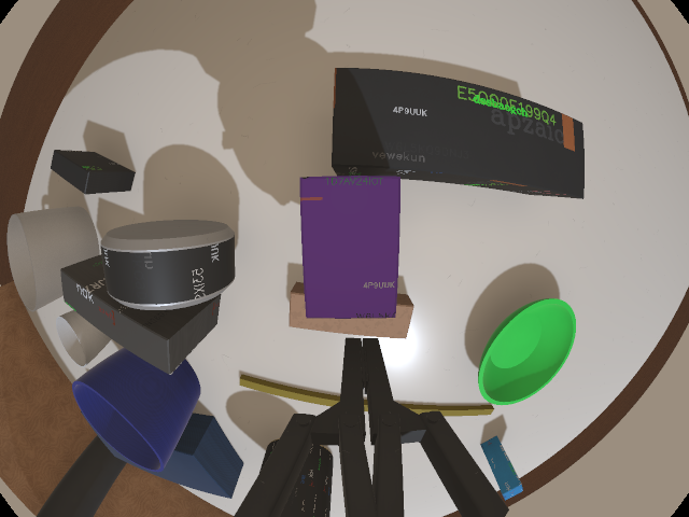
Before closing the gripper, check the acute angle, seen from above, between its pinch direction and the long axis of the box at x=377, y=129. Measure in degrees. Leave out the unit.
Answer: 0
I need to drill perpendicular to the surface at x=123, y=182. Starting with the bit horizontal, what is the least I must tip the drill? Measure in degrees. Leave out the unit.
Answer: 0
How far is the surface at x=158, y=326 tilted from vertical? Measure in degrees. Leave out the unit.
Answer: 1
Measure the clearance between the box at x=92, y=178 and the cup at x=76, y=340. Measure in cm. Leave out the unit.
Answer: 13
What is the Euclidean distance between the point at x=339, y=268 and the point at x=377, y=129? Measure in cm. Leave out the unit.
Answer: 6
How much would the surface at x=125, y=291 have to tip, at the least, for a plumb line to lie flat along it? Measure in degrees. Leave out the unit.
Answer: 86
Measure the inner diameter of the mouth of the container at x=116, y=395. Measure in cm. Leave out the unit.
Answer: 10
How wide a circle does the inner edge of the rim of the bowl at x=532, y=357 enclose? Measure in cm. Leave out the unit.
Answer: 10
